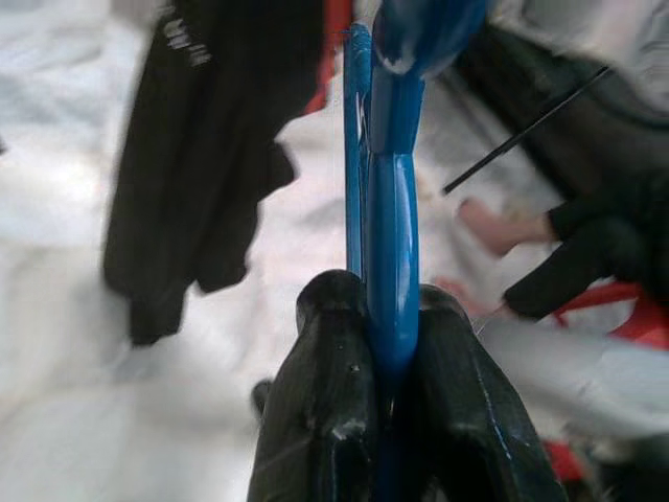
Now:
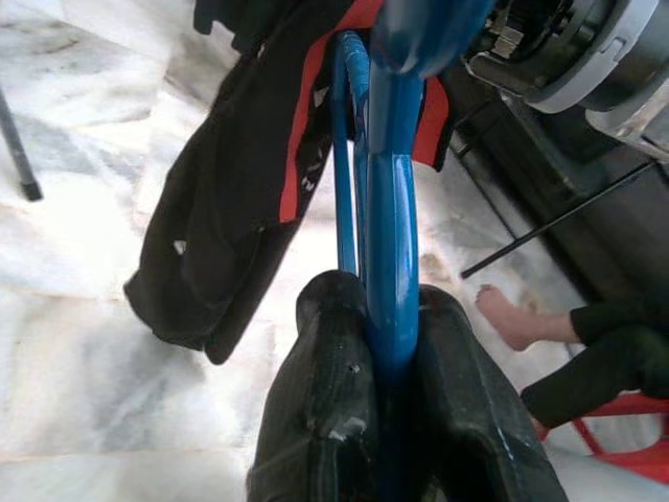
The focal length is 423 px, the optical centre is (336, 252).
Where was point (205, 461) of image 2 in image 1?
[210, 384]
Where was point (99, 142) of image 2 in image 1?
[55, 88]
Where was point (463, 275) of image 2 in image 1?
[445, 190]
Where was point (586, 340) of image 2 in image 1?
[563, 236]
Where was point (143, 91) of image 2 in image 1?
[90, 28]
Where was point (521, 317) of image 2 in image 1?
[501, 225]
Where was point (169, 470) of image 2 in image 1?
[178, 394]
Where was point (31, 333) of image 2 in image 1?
[23, 284]
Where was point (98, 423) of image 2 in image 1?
[103, 360]
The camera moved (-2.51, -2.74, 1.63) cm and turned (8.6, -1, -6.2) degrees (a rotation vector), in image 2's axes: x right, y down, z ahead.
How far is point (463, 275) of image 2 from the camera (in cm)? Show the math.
Match in image 1: (445, 190)
Lens distortion: small
Without the rotation = (445, 190) rotated by (-8.6, 1, 6.2) degrees = (455, 266)
Parallax in y = 266 - 275 = -9 px, too small to triangulate
Depth ~ 133.6 cm
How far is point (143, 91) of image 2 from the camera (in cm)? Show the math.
Match in image 1: (90, 28)
Lens distortion: small
Without the rotation = (90, 28) rotated by (-8.6, 1, 6.2) degrees = (136, 83)
Parallax in y = 83 - 91 = -8 px, too small to triangulate
Depth ~ 99.8 cm
